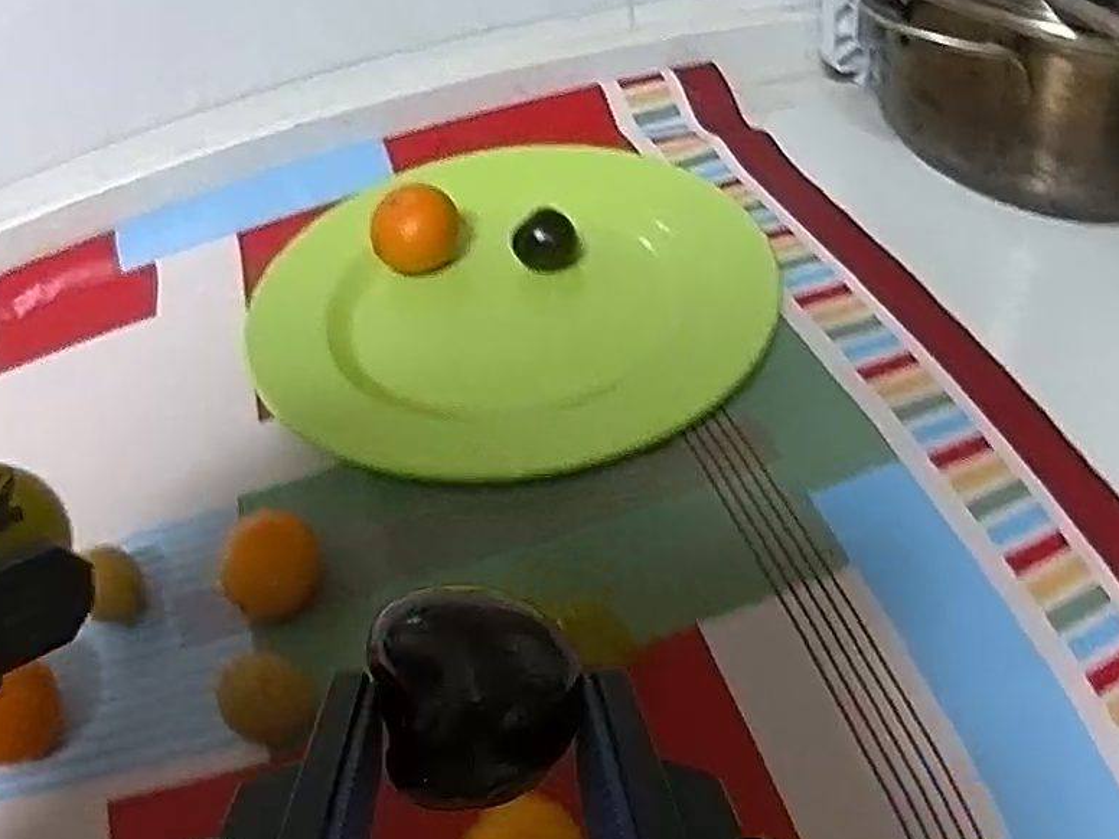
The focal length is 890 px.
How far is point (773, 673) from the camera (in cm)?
24.2
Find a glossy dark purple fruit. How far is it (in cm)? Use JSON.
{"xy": [473, 714], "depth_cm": 10.3}
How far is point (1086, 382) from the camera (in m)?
0.296
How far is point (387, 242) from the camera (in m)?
0.380
